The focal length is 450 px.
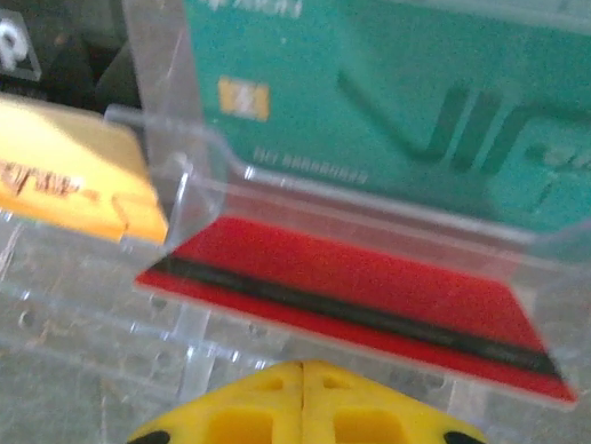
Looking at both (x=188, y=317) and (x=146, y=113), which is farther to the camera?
(x=188, y=317)

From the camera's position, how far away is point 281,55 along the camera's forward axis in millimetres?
83

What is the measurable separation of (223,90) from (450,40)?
4.6 centimetres

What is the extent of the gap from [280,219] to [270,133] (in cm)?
2.7

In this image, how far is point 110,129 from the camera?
3.76 inches

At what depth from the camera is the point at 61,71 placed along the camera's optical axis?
106 mm

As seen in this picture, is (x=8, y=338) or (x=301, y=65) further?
(x=8, y=338)

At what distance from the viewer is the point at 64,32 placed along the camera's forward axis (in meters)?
0.099

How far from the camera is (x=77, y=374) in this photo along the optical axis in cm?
18.4

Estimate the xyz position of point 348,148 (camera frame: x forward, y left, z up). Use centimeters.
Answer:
(9.5, -1.1, 1.6)

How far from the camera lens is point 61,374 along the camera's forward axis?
0.184 meters

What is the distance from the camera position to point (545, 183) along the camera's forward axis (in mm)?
87

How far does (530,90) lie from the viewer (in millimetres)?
74

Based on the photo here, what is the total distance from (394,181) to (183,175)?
5.1cm

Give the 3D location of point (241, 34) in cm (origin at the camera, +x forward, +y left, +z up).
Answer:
(8.2, 1.0, 3.4)

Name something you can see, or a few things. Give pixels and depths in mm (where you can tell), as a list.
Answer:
- teal-green card [426,127]: 86 mm
- red card [346,293]

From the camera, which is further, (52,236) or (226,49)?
(52,236)

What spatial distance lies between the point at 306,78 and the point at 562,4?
0.043 m
